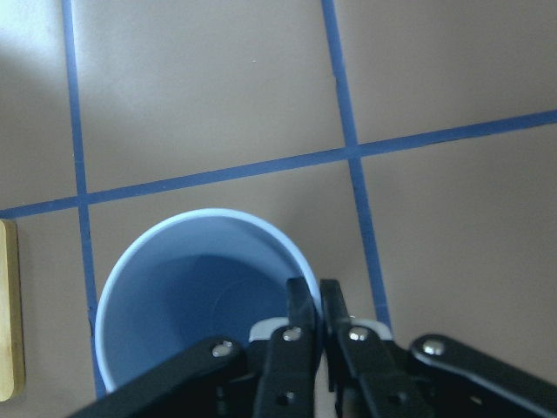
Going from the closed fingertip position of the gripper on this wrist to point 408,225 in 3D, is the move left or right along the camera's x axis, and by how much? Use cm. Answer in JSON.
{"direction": "right", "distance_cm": 7.9}

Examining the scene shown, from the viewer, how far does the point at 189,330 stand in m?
0.223

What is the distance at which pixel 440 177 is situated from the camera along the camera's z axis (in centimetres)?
29.9

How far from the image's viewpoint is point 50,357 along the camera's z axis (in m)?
0.352

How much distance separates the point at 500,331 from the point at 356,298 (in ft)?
0.331

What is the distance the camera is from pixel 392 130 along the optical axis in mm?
308

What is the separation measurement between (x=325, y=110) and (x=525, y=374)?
0.831 ft

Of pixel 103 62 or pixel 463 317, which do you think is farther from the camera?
pixel 103 62

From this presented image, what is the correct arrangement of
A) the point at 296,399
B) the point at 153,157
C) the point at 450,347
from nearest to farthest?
1. the point at 296,399
2. the point at 450,347
3. the point at 153,157

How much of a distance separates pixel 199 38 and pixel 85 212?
179 mm

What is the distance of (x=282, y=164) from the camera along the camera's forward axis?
32.3 centimetres

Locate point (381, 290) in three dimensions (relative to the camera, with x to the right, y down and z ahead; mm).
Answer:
(71, 61, 300)

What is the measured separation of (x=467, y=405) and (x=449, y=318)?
205mm

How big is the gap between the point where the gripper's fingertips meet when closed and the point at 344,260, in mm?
152

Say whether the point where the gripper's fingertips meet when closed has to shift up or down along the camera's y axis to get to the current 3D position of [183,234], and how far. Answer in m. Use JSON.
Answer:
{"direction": "up", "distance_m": 0.026}

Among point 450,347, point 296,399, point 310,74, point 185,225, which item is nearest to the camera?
point 296,399

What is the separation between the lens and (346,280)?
1.004 ft

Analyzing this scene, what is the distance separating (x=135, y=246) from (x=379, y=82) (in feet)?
0.731

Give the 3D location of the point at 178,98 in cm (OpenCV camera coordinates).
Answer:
(-9.0, -9.2, 34.5)

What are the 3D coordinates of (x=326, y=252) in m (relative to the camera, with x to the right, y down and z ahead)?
(0.032, 0.035, 0.311)

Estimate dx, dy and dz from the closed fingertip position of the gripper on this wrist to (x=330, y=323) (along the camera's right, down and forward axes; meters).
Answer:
(0.003, -0.002, -0.029)

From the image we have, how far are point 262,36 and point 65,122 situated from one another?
193mm

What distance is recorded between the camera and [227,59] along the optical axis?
33.9 centimetres

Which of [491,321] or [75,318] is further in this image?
[75,318]

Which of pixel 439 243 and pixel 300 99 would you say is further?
pixel 300 99

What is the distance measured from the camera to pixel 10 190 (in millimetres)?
373

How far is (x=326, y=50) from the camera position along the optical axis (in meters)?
0.323
